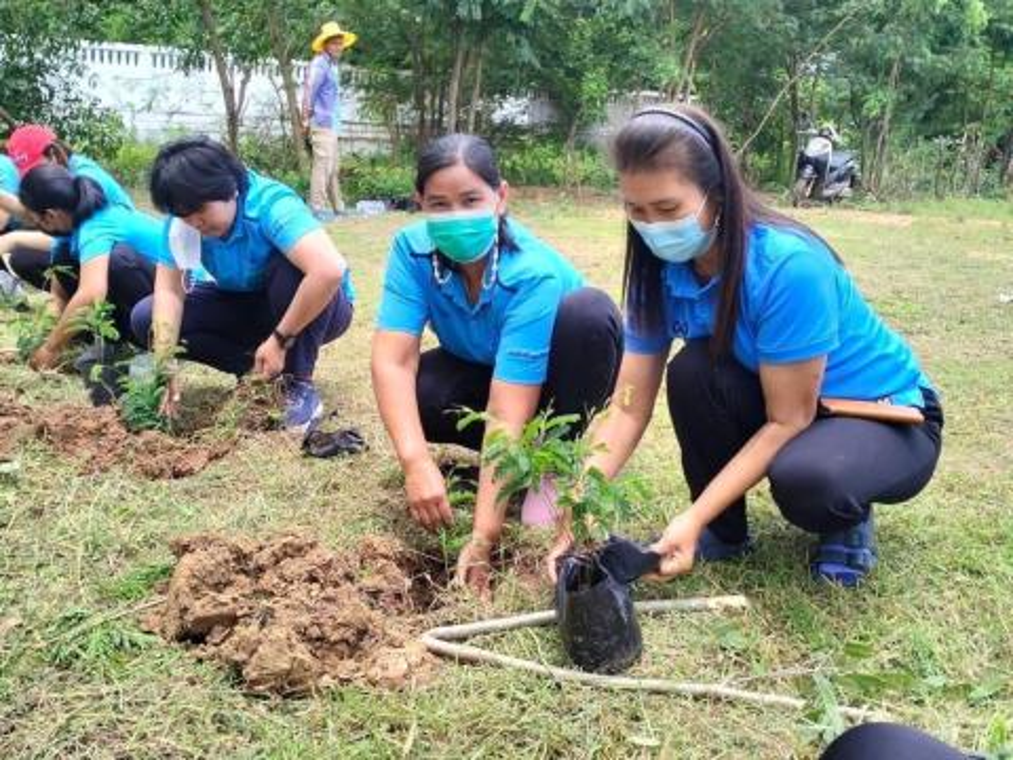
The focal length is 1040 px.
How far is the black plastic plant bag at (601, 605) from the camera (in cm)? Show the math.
Opposite edges: (611, 536), (611, 674)
Actual span ≈ 26.7 cm
Span in the image = 674 − 536 = 138 px
Distance from the camera = focal length × actual span ÷ span in the image = 1040 × 26.7 ÷ 138 = 201.2 cm
